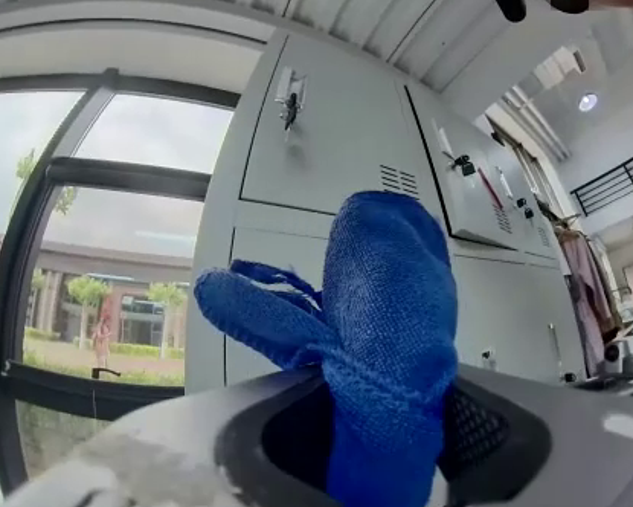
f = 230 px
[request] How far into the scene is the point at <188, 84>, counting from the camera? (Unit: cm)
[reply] 124.3 cm.
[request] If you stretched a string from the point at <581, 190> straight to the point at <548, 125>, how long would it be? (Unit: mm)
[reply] 1585 mm.
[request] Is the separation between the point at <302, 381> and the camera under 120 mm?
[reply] Yes.
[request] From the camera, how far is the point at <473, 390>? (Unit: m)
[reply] 0.062 m.
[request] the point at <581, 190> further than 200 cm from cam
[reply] Yes.
